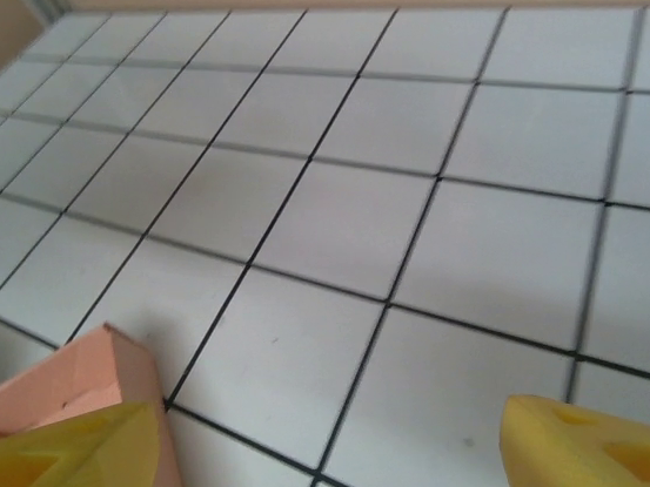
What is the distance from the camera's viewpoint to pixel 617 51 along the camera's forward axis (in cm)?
34.3

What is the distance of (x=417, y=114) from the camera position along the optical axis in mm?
357

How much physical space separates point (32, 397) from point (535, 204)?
32.2cm

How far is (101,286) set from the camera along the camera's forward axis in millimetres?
336

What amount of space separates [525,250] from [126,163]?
1.109ft

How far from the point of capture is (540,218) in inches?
10.97

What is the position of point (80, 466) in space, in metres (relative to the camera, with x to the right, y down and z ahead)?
(-0.036, 0.033, 0.066)

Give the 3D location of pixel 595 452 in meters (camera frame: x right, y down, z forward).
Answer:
(0.039, 0.030, 0.067)

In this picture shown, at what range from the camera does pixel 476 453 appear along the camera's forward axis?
0.706 feet

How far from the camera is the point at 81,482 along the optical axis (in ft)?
0.22

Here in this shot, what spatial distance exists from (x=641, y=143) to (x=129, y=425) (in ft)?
1.07

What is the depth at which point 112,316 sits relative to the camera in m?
0.32

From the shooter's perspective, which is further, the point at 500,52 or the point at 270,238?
the point at 500,52

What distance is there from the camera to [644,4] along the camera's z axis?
364 millimetres

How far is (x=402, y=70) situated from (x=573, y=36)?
0.432ft

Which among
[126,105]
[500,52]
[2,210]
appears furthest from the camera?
[126,105]

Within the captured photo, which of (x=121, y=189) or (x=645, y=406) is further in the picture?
(x=121, y=189)

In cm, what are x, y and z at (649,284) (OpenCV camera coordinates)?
(16.8, 2.1, 24.1)

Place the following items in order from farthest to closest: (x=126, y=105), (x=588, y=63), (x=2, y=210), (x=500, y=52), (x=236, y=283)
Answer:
(x=126, y=105)
(x=2, y=210)
(x=500, y=52)
(x=588, y=63)
(x=236, y=283)

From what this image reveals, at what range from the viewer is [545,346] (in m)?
0.24

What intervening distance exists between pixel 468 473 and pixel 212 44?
471 mm

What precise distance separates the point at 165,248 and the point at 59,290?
8.8cm

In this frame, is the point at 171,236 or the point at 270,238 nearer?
the point at 270,238
